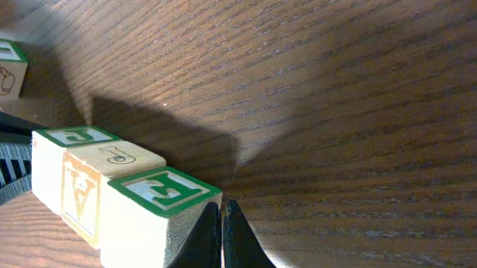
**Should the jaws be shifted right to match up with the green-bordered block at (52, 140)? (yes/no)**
No

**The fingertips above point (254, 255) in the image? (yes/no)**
Yes

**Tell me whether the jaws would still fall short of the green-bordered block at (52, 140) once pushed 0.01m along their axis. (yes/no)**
Yes

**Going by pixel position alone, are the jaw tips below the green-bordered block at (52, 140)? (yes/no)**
Yes

